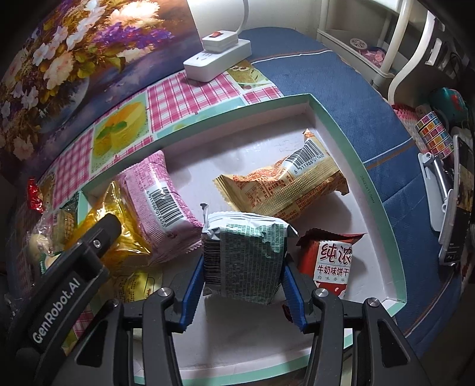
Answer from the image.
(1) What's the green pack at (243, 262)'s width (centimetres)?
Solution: 4.9 centimetres
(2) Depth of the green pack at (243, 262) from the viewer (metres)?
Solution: 0.107 metres
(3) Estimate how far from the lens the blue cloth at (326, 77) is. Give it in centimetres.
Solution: 20.3 centimetres
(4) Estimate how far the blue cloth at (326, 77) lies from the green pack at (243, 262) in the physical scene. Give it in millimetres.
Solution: 284 millimetres
